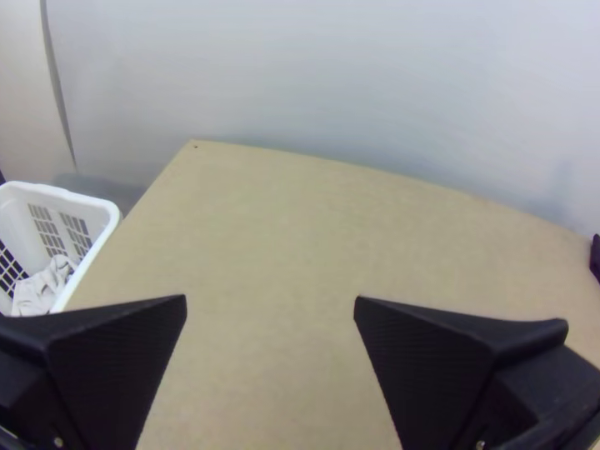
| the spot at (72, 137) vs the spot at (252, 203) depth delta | 5 in |
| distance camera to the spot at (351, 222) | 16 in |
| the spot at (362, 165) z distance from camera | 21 in |
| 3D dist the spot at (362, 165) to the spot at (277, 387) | 17 in |
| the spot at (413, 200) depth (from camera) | 18 in |
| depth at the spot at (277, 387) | 9 in |
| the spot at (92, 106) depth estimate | 19 in |
